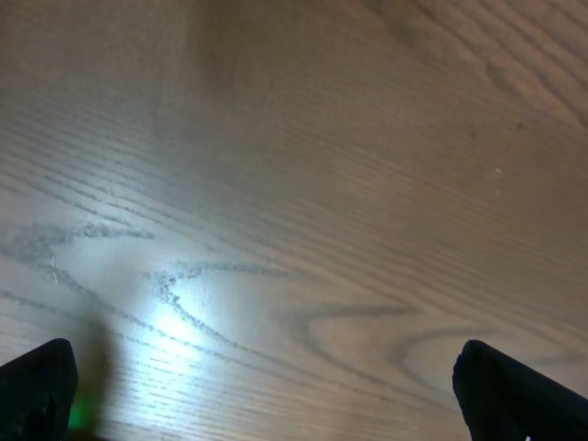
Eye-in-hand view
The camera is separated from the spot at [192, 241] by 11.0 inches.
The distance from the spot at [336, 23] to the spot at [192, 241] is 6.9 inches.
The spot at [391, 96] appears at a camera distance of 11.1 inches.
